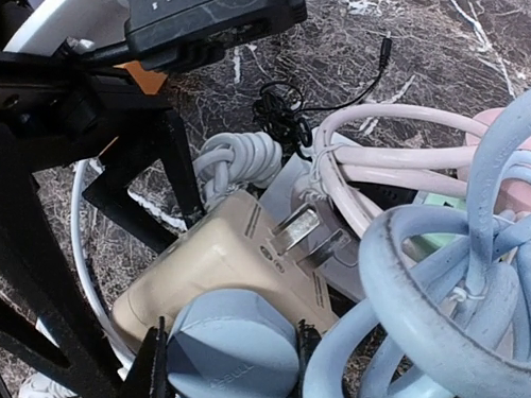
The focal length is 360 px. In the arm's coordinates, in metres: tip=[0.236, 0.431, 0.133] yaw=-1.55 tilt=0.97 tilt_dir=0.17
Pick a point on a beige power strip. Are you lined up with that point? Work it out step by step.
Beige power strip: pixel (236, 248)
Spot straight below the gripper: (245, 346)
Error right in the picture ≈ 0.000 m
Error up in the picture ≈ 0.027 m
Picture right, in the arm's axes = (cos(yaw), sin(yaw)) = (cos(-1.55), sin(-1.55)) = (0.021, -1.000)
Picture up, in the arm's axes = (-sin(yaw), cos(yaw)) = (1.000, 0.021)
Move = error right × picture right + error up × picture up = 0.000 × (0.021, -1.000) + 0.027 × (1.000, 0.021) = (0.027, 0.001) m
New position = tip + move = (0.236, 0.431) + (0.027, 0.001) = (0.263, 0.432) m
Distance to move = √(0.027² + 0.001²) = 0.027 m
Lined up (within 0.02 m)? 0.027 ≥ 0.02, so no
